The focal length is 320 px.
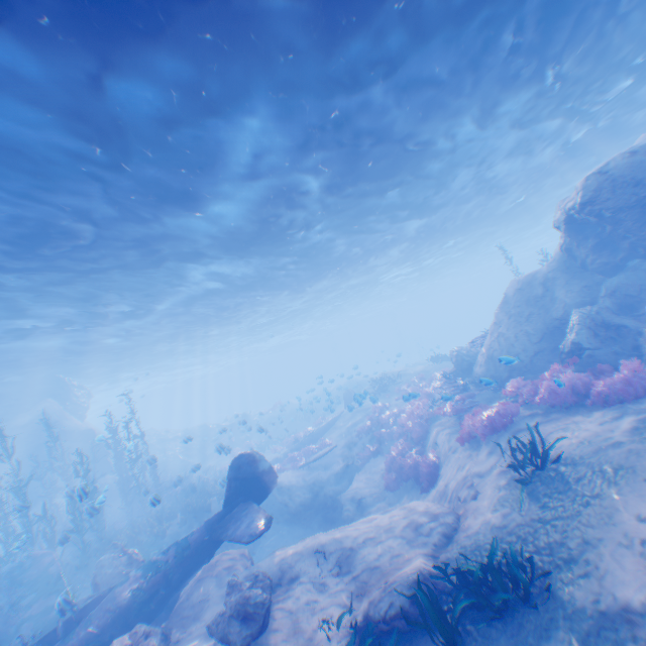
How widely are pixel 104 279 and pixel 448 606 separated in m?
17.0

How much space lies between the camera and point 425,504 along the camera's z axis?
31.6 ft

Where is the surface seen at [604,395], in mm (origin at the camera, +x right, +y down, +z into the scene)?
(7744, 1988, 8898)

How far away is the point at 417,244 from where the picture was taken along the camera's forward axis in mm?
28562

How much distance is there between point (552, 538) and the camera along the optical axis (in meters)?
5.88

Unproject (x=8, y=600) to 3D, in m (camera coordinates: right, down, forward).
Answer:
(-10.53, 9.28, 10.81)

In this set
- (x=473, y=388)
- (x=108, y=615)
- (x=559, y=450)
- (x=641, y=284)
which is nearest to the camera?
(x=559, y=450)

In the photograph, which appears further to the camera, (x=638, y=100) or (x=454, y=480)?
(x=638, y=100)

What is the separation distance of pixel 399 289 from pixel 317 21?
44770 mm

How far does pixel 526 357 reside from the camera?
1366 centimetres

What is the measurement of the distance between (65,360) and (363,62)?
28561 millimetres

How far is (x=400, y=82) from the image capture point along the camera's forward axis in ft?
32.0

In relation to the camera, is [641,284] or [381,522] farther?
[641,284]

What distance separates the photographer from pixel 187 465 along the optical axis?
91.0 feet

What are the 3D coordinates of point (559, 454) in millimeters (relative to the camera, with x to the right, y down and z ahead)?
(5319, 2960, 7258)

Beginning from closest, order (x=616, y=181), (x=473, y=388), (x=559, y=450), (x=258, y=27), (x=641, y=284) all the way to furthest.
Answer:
(x=258, y=27) < (x=559, y=450) < (x=616, y=181) < (x=641, y=284) < (x=473, y=388)

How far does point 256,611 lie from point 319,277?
2293 cm

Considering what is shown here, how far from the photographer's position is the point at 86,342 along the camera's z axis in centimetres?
2270

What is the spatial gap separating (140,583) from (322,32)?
48.5 ft

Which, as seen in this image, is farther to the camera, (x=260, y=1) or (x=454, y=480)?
(x=454, y=480)

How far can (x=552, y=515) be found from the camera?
6.23 m

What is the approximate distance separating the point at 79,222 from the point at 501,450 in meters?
14.6

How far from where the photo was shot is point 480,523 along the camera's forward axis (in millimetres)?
7543
